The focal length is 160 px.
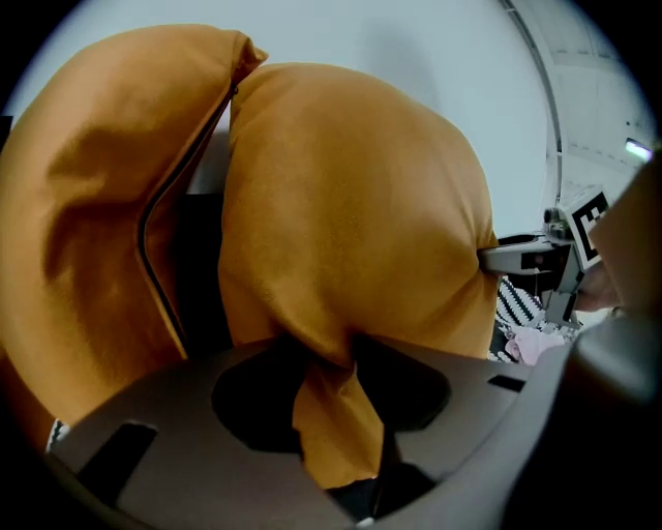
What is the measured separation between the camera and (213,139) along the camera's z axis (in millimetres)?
167

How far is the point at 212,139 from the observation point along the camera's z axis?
6.55 inches

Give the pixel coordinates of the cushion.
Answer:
(352, 207)
